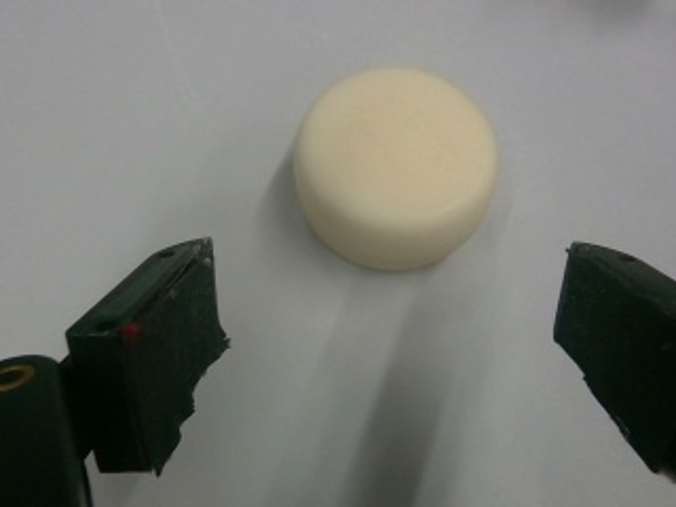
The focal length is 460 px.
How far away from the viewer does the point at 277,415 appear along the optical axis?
0.146m

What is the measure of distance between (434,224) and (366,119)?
0.131 feet

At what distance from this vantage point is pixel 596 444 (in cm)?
14.2

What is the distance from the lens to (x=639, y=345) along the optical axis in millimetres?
74

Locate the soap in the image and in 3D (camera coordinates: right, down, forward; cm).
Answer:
(396, 167), at (1.7, -2.6, 13.8)

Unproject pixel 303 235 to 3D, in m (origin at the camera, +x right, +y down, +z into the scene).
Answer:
(-0.013, -0.007, 0.169)

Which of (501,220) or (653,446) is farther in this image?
(501,220)

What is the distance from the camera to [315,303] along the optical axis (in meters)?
0.159

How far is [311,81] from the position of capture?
0.639 ft

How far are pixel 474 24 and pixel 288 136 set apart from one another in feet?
0.336

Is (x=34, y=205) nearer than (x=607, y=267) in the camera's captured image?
No

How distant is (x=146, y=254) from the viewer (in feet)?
0.545

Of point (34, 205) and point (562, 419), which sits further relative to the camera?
point (34, 205)

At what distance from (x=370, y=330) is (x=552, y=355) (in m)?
0.062

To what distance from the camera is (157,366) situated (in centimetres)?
7.3

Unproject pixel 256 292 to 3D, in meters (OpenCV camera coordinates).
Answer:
(-0.028, 0.014, 0.161)

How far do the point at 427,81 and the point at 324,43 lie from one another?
7.2cm

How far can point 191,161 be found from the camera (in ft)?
0.592
